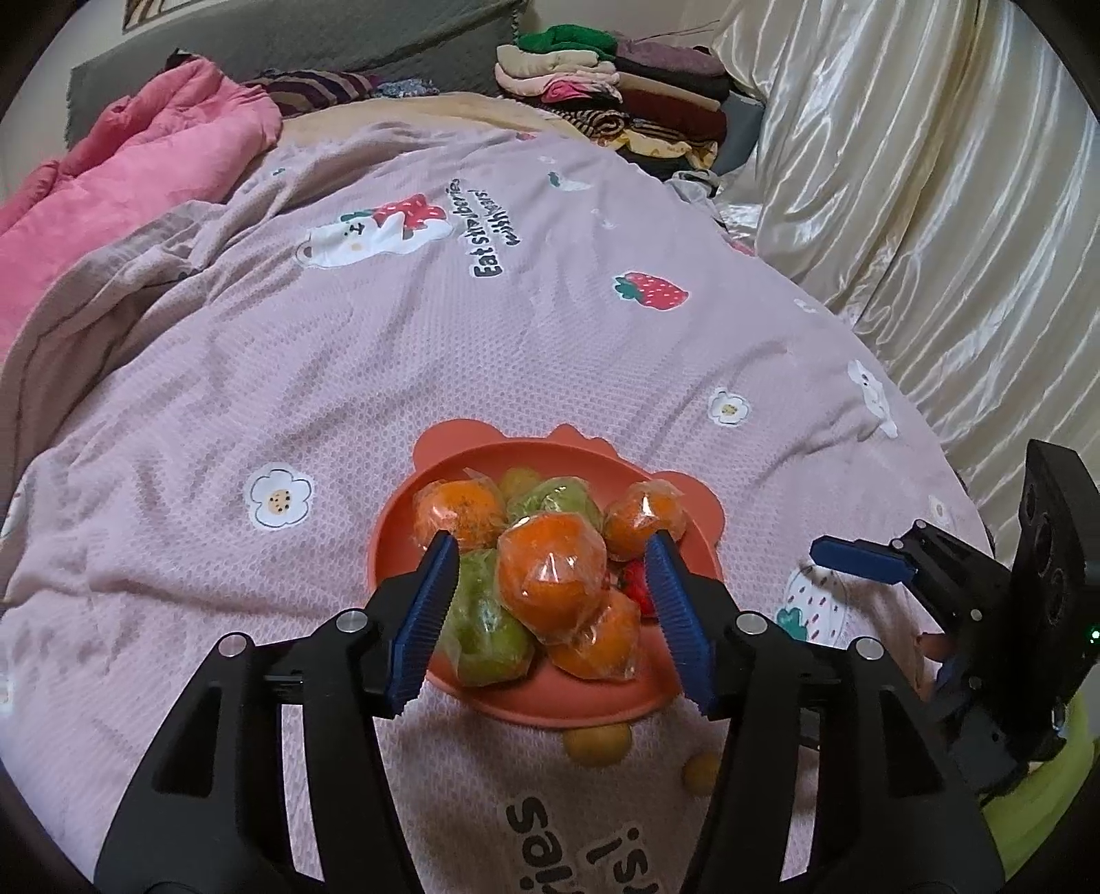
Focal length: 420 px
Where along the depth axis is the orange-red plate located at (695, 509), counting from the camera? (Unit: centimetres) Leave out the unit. 20.1
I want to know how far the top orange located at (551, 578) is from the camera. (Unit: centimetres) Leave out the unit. 11.8
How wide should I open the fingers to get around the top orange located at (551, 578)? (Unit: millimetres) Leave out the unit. 37
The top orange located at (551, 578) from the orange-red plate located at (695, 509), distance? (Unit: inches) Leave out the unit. 4.3
